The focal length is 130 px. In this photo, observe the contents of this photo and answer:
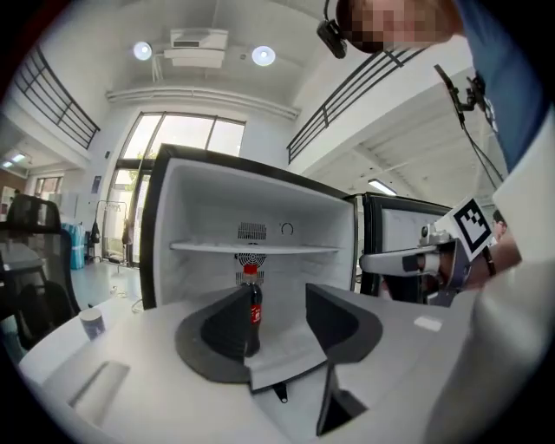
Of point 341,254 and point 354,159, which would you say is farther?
point 354,159

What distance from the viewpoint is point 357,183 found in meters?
2.844

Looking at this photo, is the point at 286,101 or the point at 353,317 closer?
the point at 353,317

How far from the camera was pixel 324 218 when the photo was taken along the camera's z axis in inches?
14.52

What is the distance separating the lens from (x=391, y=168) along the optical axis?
196.0cm

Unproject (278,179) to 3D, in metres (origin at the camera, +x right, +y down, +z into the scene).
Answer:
(0.002, -0.067, 0.208)

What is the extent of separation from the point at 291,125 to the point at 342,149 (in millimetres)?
2776

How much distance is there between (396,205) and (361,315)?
1.107 ft

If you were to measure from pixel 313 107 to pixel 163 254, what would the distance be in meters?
3.752

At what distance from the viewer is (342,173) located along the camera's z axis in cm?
254.7

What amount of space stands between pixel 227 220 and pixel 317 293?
331 mm

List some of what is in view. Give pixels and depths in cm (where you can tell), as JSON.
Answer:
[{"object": "cup", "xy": [91, 324]}, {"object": "fridge", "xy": [208, 217], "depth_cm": 33.5}, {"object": "door", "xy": [408, 230]}, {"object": "shelf", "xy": [252, 248]}, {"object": "bottle", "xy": [252, 298]}]

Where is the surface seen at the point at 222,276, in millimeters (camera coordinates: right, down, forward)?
(-157, 159, 342)

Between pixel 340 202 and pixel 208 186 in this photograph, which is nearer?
pixel 208 186

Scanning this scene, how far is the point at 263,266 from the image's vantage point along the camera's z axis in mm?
398

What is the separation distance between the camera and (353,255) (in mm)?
283

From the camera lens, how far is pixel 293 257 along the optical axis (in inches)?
17.60

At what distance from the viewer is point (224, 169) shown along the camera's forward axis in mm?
170
